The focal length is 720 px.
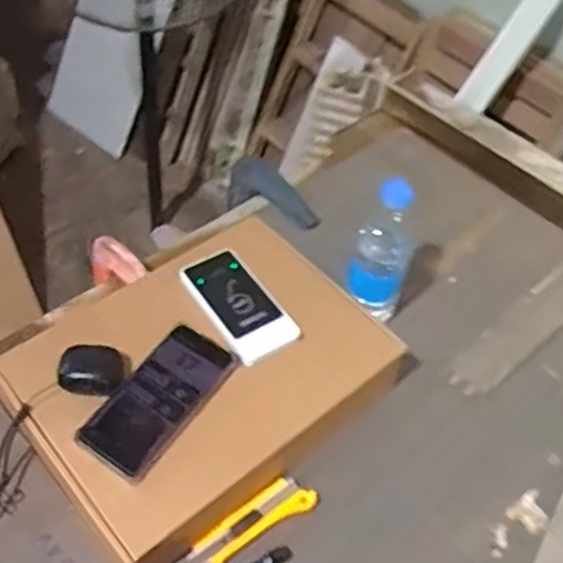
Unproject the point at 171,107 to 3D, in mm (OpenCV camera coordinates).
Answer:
(-308, -484, 1965)

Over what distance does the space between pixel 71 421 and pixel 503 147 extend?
2.563 feet

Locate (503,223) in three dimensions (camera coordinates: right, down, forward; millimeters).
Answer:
(312, -83, 1026)

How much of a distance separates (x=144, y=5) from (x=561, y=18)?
2.655 ft

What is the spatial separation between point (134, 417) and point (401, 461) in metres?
0.290

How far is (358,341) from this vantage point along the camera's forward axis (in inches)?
30.21

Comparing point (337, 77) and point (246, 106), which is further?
point (246, 106)

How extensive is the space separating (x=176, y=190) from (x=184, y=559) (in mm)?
1584

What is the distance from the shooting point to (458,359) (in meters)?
0.867

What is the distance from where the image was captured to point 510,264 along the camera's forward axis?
0.977m

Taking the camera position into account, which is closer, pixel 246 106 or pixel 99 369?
pixel 99 369

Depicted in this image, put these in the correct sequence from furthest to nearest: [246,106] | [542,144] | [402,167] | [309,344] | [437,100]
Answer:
[246,106] → [542,144] → [437,100] → [402,167] → [309,344]

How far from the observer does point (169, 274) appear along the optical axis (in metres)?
0.804

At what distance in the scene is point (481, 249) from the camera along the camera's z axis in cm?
99.1

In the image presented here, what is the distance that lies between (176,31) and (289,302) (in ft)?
3.999

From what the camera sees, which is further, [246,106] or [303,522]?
[246,106]

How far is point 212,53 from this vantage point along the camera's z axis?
74.62 inches

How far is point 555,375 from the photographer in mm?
867

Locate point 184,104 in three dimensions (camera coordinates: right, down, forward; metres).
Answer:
(-0.272, -0.494, 1.973)

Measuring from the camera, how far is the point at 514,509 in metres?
0.761

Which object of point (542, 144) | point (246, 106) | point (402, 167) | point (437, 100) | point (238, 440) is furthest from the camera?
point (246, 106)

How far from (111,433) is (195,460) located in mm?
83

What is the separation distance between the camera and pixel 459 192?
1.046 meters
